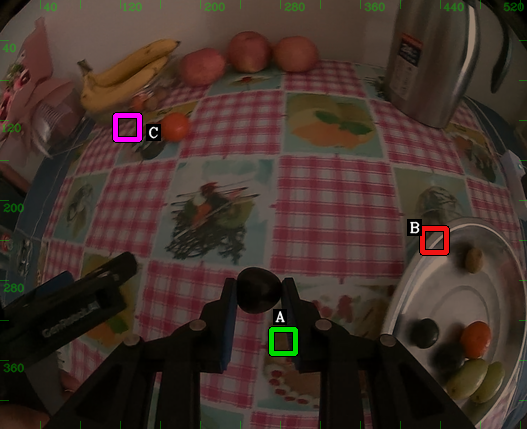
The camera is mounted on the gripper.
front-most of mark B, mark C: Mark B
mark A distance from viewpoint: 153 mm
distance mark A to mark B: 150 mm
